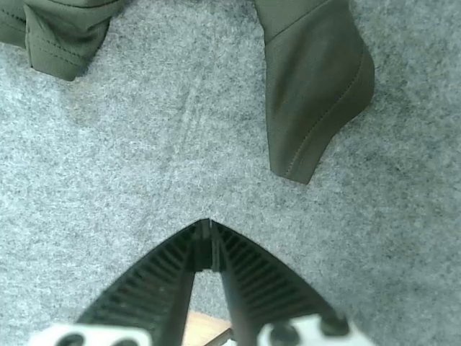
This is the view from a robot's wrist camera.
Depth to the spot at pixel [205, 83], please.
8 in

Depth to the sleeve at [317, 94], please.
8 in

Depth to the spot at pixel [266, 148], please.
9 in

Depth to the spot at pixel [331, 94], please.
8 in

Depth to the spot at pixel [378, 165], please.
9 in

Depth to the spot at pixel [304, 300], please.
3 in

